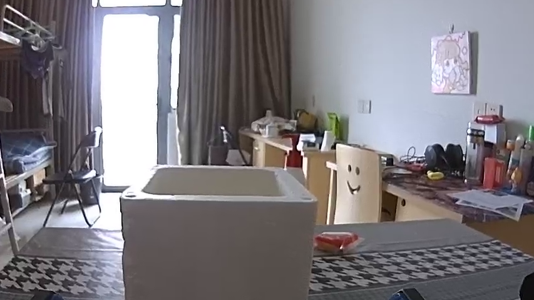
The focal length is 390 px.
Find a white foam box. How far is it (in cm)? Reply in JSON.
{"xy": [217, 253], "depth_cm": 32.6}
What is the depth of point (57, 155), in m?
3.751
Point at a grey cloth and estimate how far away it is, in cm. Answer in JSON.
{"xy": [235, 24], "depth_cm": 385.7}
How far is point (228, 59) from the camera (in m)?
3.907
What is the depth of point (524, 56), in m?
1.117
